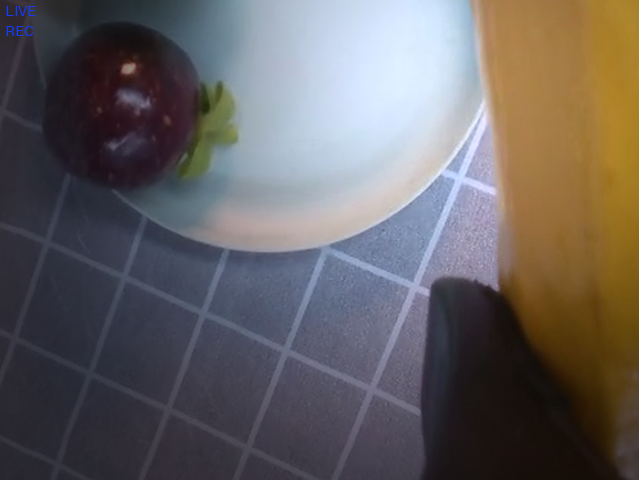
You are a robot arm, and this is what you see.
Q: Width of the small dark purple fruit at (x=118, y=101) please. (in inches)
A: 2.2
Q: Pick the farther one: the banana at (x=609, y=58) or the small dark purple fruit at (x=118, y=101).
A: small dark purple fruit
